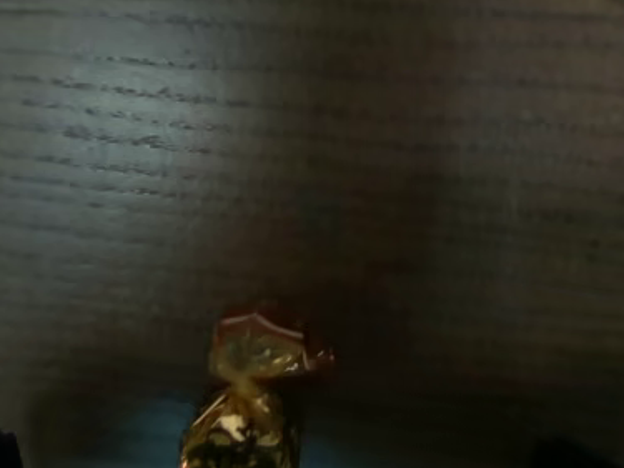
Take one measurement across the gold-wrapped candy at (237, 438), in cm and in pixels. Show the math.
Actual span ≈ 1.9 cm
Edges: (190, 425), (298, 455)
Span in the image = √((298 - 190)² + (455 - 425)²) = 112 px
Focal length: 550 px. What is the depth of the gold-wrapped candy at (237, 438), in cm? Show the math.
Distance = focal length × actual span / span in the image = 550 × 1.9 / 112 = 9.3 cm
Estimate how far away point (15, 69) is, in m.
0.089
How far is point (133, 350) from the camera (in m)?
0.099
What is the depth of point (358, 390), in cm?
9.9
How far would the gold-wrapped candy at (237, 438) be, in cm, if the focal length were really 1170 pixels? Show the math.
Distance = focal length × actual span / span in the image = 1170 × 1.9 / 112 = 19.8 cm
